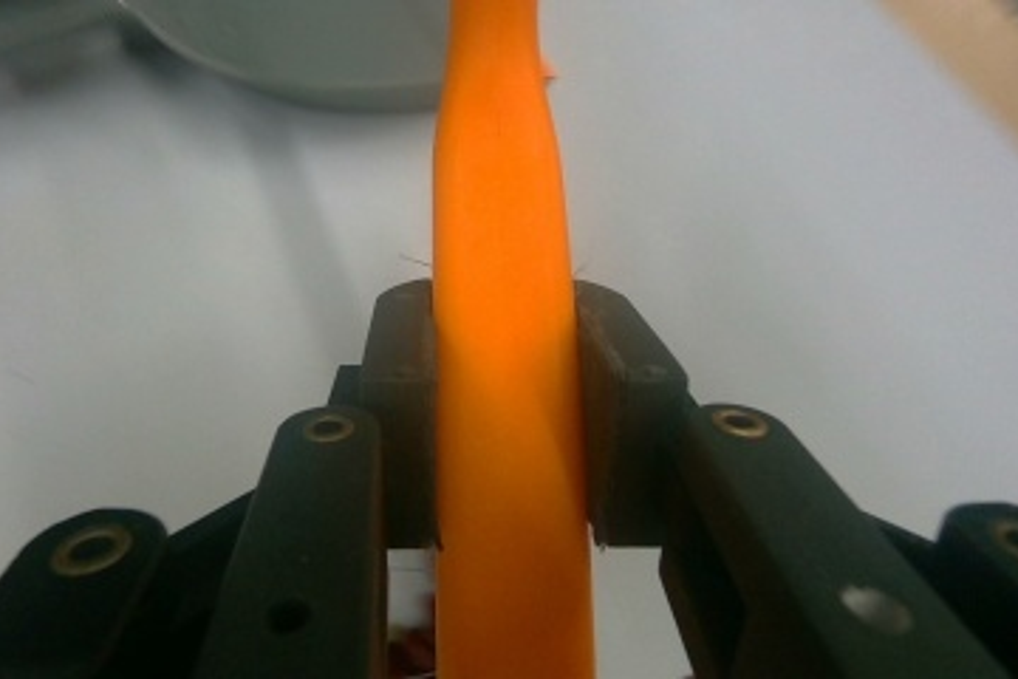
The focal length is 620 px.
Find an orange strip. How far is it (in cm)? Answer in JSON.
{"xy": [513, 564], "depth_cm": 8.0}
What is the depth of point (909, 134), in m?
0.281
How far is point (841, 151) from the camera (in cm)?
27.2
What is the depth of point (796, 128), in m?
0.274
